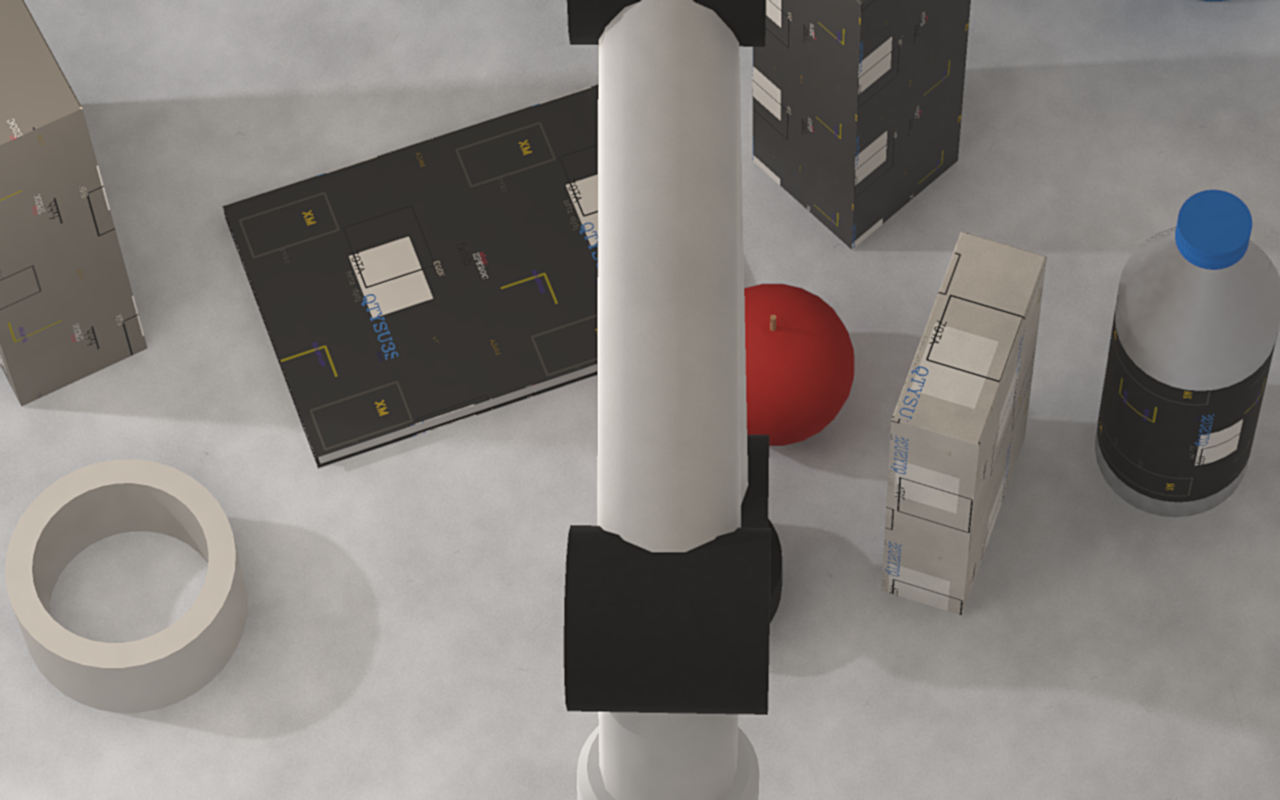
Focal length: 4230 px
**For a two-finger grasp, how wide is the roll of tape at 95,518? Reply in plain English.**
In reality, the roll of tape at 95,518 is 0.10 m wide.

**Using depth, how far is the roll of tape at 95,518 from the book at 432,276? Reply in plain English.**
A straight line from the roll of tape at 95,518 to the book at 432,276 would be 0.19 m long.

